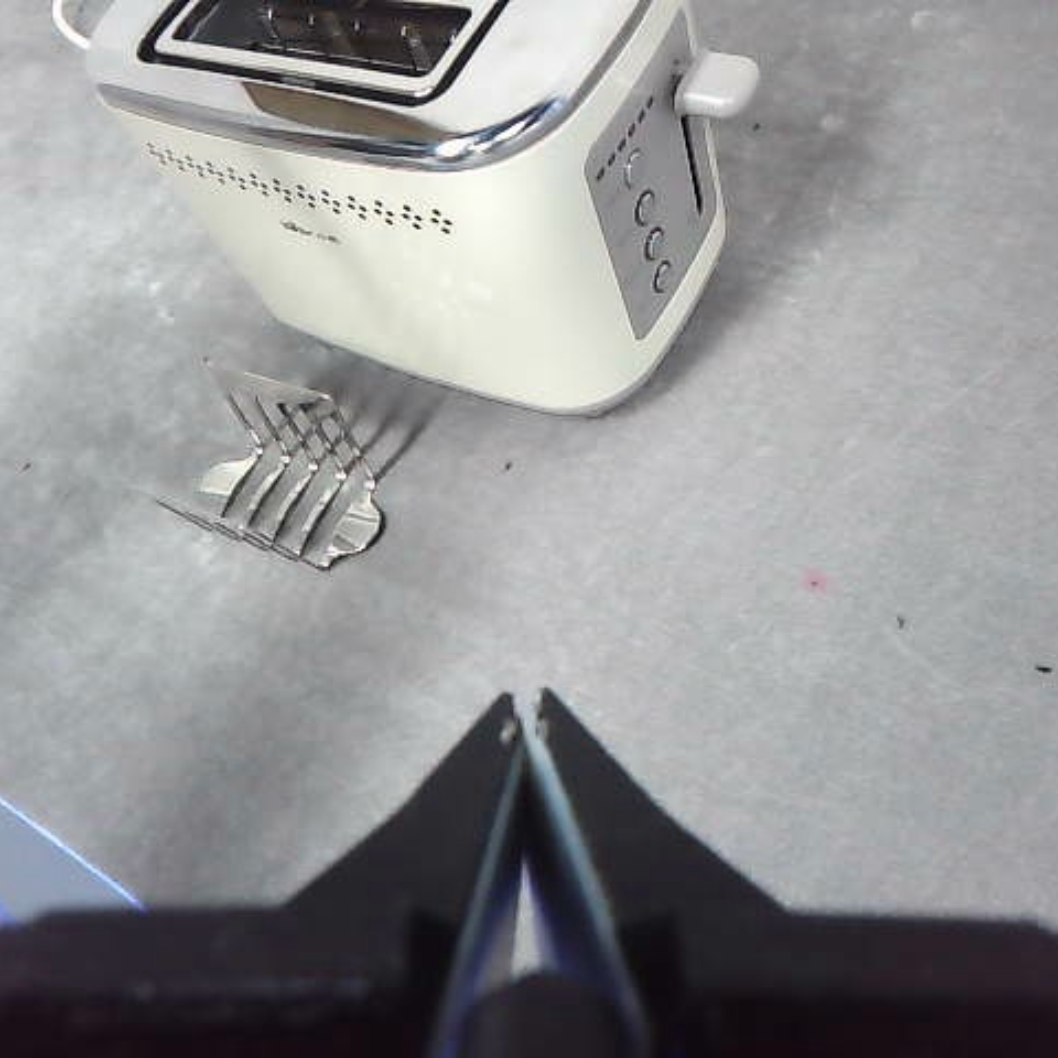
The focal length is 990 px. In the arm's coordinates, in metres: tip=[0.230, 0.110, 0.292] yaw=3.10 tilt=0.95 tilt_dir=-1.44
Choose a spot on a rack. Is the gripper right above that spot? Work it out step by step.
Rack: pixel (292, 470)
Spot straight below the gripper: (708, 1018)
Gap right in the image ≈ -0.193 m
Gap up in the image ≈ 0.263 m
Image right, in the arm's axes = (cos(yaw), sin(yaw)) = (cos(3.10), sin(3.10)) = (-0.999, 0.042)
Image up, in the arm's axes = (-sin(yaw), cos(yaw)) = (-0.042, -0.999)
Move = gap right × image right + gap up × image up = -0.193 × (-0.999, 0.042) + 0.263 × (-0.042, -0.999) = (0.182, -0.271) m
New position = tip + move = (0.230, 0.110) + (0.182, -0.271) = (0.412, -0.161) m
Distance to move = √(0.182² + (-0.271)²) = 0.326 m
Lined up (within 0.02 m)? 0.326 ≥ 0.02, so no
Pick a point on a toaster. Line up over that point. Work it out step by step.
Toaster: pixel (433, 186)
Spot straight below the gripper: (708, 1018)
Gap right in the image ≈ -0.060 m
Gap up in the image ≈ 0.250 m
Image right, in the arm's axes = (cos(yaw), sin(yaw)) = (cos(3.10), sin(3.10)) = (-0.999, 0.042)
Image up, in the arm's axes = (-sin(yaw), cos(yaw)) = (-0.042, -0.999)
Move = gap right × image right + gap up × image up = -0.060 × (-0.999, 0.042) + 0.250 × (-0.042, -0.999) = (0.049, -0.252) m
New position = tip + move = (0.230, 0.110) + (0.049, -0.252) = (0.279, -0.142) m
Distance to move = √(0.049² + (-0.252)²) = 0.257 m
Lined up before the move (within 0.02 m)? 0.257 ≥ 0.02, so no
